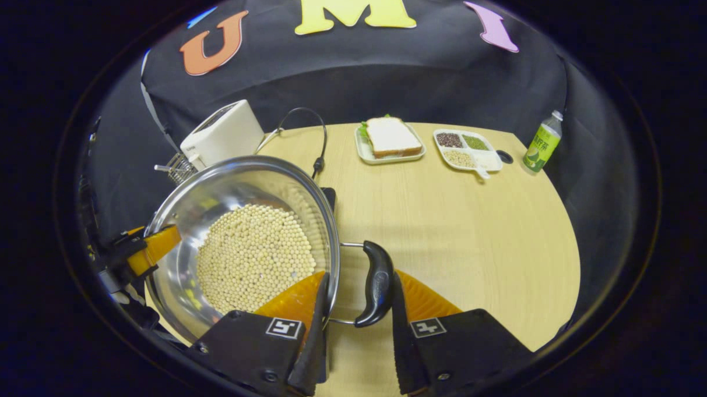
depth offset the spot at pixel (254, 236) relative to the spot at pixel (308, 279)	8.8 cm
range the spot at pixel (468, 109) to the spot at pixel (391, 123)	37.9 cm
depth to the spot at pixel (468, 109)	51.2 cm
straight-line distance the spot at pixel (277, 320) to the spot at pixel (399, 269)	21.8 cm
